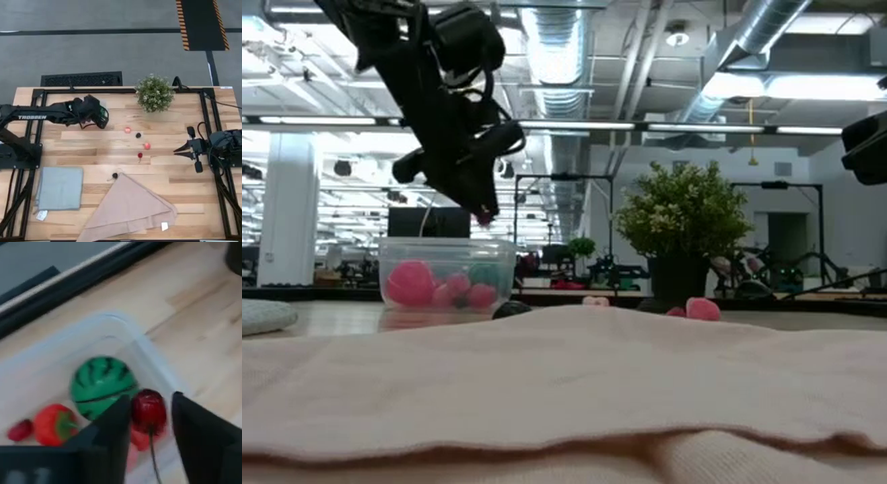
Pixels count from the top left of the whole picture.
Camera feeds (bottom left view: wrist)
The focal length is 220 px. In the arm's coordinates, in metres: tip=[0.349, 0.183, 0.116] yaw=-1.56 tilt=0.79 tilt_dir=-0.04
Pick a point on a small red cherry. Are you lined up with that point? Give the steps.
Small red cherry: pixel (148, 410)
Spot straight below the gripper: (149, 402)
Gap right in the picture ≈ -0.001 m
Gap up in the picture ≈ -0.005 m
Picture right, in the arm's axes = (cos(yaw), sin(yaw)) = (cos(-1.56), sin(-1.56)) = (0.011, -1.000)
Picture up, in the arm's axes = (-sin(yaw), cos(yaw)) = (1.000, 0.011)
Move = gap right × picture right + gap up × picture up = -0.001 × (0.011, -1.000) + (-0.005) × (1.000, 0.011) = (-0.005, 0.001) m
Target = tip + move = (0.349, 0.183) + (-0.005, 0.001) = (0.344, 0.184) m
Distance to move = √((-0.005)² + 0.001²) = 0.005 m
Lined up (within 0.02 m)? 0.005 < 0.02, so yes
